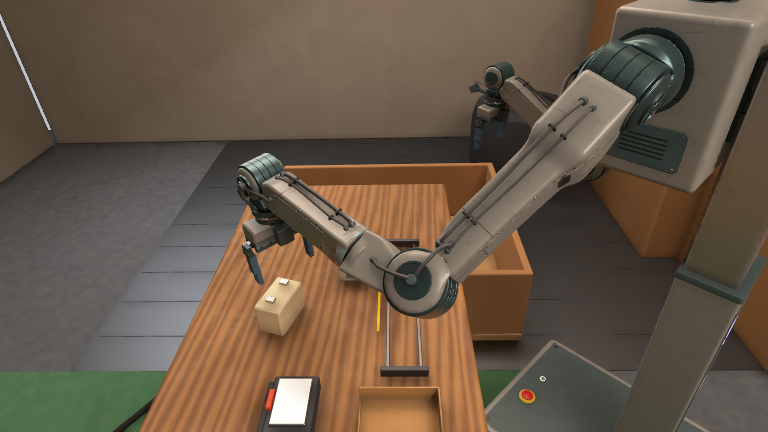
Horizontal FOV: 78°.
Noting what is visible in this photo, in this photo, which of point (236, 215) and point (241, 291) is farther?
point (236, 215)

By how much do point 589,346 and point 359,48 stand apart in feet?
7.777

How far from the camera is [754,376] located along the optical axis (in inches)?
70.50

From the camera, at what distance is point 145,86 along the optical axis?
3.452m

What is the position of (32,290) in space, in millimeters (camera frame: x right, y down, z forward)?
(-1693, 359, 2303)

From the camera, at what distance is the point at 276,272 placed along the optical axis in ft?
3.794

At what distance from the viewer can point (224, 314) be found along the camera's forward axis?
104.2 centimetres

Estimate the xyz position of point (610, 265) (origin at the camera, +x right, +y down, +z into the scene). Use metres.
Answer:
(1.106, 0.242, 2.336)

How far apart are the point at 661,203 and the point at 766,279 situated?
52.9 centimetres

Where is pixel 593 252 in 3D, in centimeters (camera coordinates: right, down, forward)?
(106.2, 18.5, 242.4)

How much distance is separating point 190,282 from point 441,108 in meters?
2.118

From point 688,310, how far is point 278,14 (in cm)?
299.5

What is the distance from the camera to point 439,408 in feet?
2.626

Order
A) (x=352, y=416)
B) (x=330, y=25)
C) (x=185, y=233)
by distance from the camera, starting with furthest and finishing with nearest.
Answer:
(x=330, y=25)
(x=185, y=233)
(x=352, y=416)

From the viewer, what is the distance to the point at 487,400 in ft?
5.671

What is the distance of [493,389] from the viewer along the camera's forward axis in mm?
1766

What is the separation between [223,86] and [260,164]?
2.890 metres

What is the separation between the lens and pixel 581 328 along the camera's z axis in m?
2.003

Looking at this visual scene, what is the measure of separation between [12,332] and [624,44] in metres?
2.517

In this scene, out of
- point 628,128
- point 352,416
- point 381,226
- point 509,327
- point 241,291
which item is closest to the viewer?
point 628,128

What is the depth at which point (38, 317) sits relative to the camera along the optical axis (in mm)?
2149

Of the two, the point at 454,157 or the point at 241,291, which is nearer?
the point at 241,291

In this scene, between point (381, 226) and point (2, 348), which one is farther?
point (2, 348)
